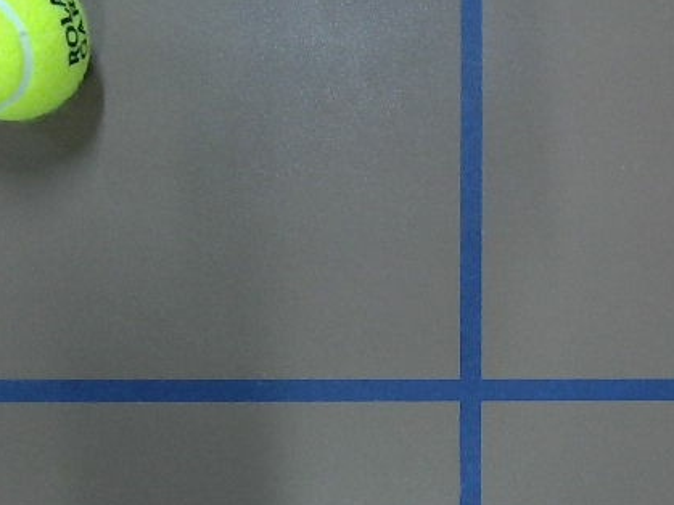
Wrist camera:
Q: Estimate how far from the lens pixel <163, 145> is. Report lengths in inches. Tell me briefly.
A: The depth of pixel <163, 145> is 13.6 inches.
Q: How far apart are pixel <258, 307> and pixel <650, 488> in real space, point to point, in inches? Tell me briefly.
A: The real-world distance between pixel <258, 307> and pixel <650, 488> is approximately 7.8 inches.
Q: What's the distance to pixel <406, 441> from the camera position, in inches? Tell me briefly.
A: The camera sees pixel <406, 441> at a depth of 13.1 inches.
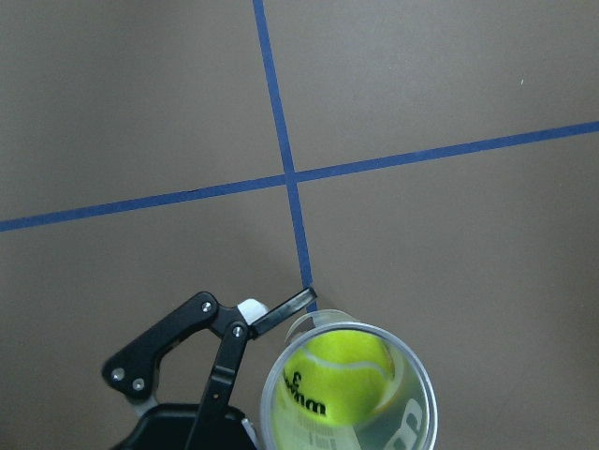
Q: Estimate how far from the lens pixel <257, 206> is. Report lengths in inches. Tell me briefly.
A: The depth of pixel <257, 206> is 16.1 inches.
Q: How far apart are pixel <40, 39> and pixel <437, 46> in real space, point to point, in inches? Tell me briefly.
A: The real-world distance between pixel <40, 39> and pixel <437, 46> is approximately 15.7 inches.
Q: What's the distance to pixel <40, 39> from the camera position, in inches? Tell me briefly.
A: The camera sees pixel <40, 39> at a depth of 17.1 inches.
